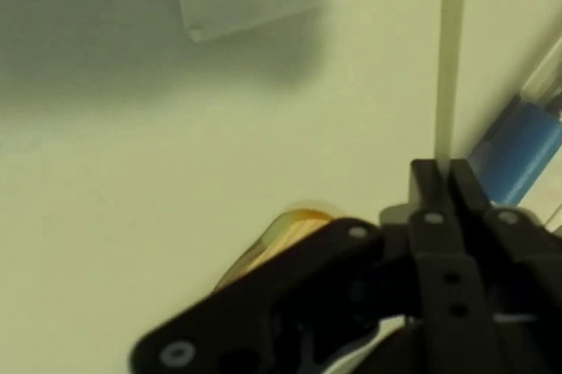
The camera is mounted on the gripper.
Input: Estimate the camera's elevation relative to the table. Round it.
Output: 14 cm
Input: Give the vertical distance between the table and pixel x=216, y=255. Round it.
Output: 0 cm
